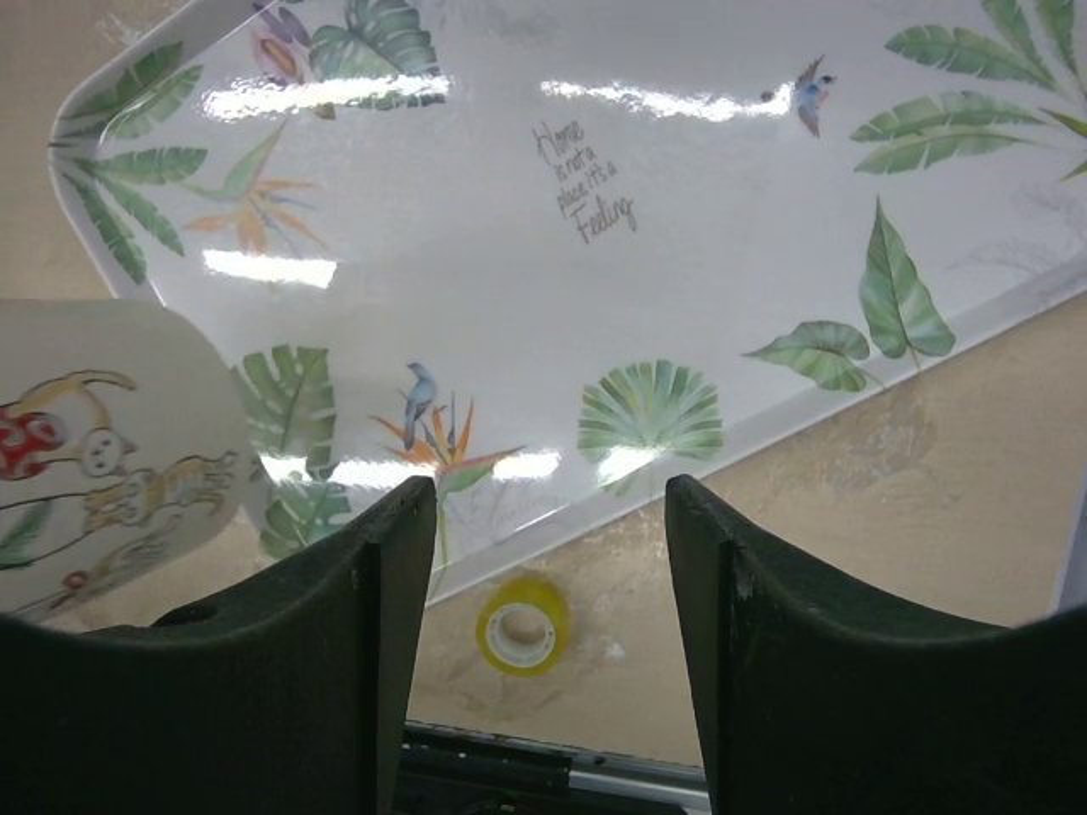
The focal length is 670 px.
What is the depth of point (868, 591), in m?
0.085
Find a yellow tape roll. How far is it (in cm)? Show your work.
Location: (530, 601)
Opposite edges: (503, 671), (547, 583)
Span in the image = √((547 - 503)² + (671 - 583)²) = 98 px
Real span ≈ 5.1 cm
Distance from the camera = focal length · real span / span in the image = 670 · 5.1 / 98 = 34.9 cm
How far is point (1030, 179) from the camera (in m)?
0.289
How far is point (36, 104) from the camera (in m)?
0.343
